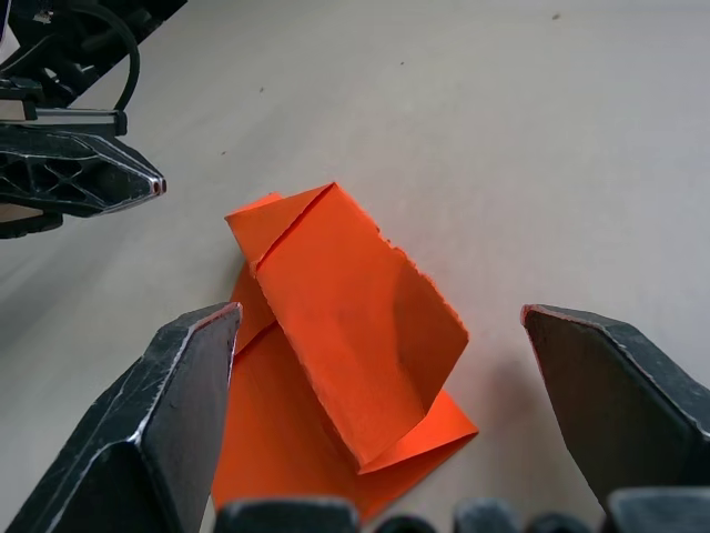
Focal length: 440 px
Q1. Let me know the depth of pixel column 551, row 297. Tell me briefly.
A1. Pixel column 551, row 297 lies at roughly 10.8 centimetres from the camera.

Q2. i need the depth for pixel column 421, row 138
Tell me briefly.
A2. From where the picture was taken, pixel column 421, row 138 is about 17.1 centimetres away.

Q3. Give the 3D distance separating pixel column 161, row 292 and pixel column 421, row 138. Tell me briefly.
A3. Measured point to point, pixel column 161, row 292 and pixel column 421, row 138 are 13.2 centimetres apart.

